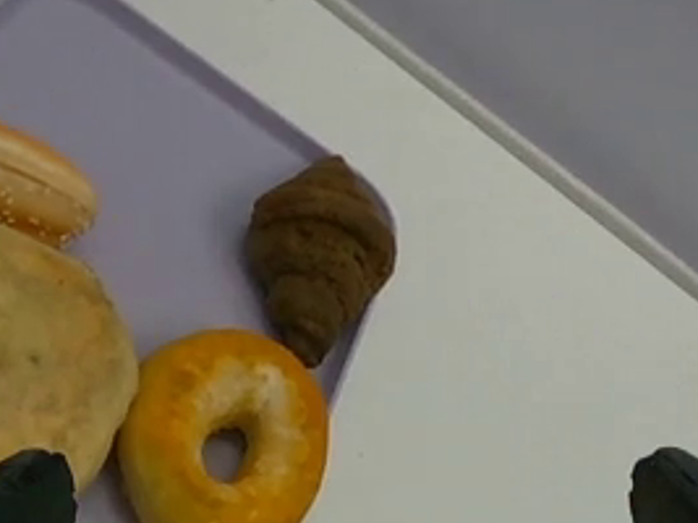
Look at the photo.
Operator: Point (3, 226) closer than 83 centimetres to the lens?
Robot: Yes
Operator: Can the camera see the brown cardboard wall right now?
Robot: No
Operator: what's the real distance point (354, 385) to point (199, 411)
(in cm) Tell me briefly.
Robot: ~11.4 centimetres
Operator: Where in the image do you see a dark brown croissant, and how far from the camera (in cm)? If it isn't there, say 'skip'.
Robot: (325, 249), 46.7 centimetres
